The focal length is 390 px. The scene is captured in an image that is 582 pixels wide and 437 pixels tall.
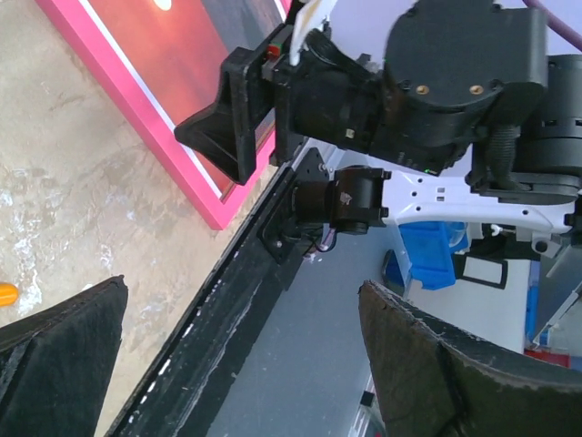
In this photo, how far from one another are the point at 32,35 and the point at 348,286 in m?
0.622

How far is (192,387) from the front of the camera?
430 mm

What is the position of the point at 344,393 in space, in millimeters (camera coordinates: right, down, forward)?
(101, 334, 747)

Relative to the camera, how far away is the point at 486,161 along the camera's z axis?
23.0 centimetres

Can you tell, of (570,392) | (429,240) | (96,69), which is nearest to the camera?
(570,392)

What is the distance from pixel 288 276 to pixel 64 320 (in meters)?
0.501

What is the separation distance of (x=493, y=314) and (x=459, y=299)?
0.206 m

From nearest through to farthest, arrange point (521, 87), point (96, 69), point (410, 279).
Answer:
point (521, 87) → point (96, 69) → point (410, 279)

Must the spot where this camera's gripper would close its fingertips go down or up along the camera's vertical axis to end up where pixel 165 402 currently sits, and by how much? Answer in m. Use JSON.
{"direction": "down", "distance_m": 0.168}

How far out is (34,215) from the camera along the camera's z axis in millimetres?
291

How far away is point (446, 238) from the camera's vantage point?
925mm

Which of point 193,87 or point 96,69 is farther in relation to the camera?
point 193,87

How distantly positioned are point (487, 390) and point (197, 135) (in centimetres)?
27.2

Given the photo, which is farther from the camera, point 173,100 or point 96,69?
point 173,100

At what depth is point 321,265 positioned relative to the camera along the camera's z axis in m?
0.669

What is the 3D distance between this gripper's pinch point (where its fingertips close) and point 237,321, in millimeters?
367

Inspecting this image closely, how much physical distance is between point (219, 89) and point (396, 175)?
0.311 m

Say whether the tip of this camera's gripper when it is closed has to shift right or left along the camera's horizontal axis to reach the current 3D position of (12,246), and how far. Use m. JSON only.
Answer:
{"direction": "left", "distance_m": 0.192}

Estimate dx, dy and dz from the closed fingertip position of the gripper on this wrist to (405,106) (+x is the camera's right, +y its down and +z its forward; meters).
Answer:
(0.072, -0.078, 0.041)

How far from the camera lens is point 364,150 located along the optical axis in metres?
0.265

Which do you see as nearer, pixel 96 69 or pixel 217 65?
pixel 96 69

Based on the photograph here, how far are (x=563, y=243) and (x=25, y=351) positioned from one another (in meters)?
0.500

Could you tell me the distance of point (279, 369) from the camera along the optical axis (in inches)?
22.46

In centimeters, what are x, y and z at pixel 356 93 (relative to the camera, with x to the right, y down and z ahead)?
(4.0, -7.8, 24.9)

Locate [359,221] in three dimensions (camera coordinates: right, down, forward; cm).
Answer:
(8.6, 0.4, 50.4)

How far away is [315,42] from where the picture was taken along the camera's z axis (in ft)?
0.814

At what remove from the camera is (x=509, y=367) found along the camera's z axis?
0.073 meters
